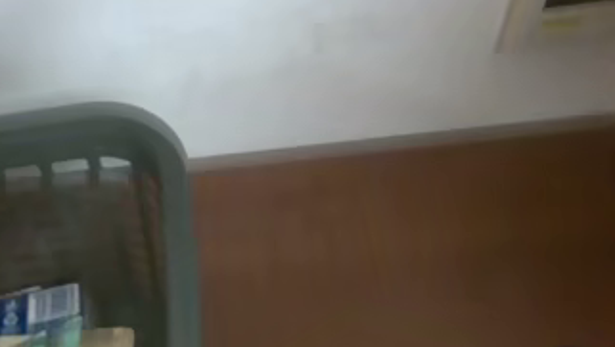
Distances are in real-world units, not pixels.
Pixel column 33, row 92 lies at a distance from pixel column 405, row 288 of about seventeen inches.
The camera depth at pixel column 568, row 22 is twenty-six inches.
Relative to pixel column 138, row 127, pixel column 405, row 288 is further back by nine inches.
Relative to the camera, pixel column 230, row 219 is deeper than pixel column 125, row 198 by nine inches.
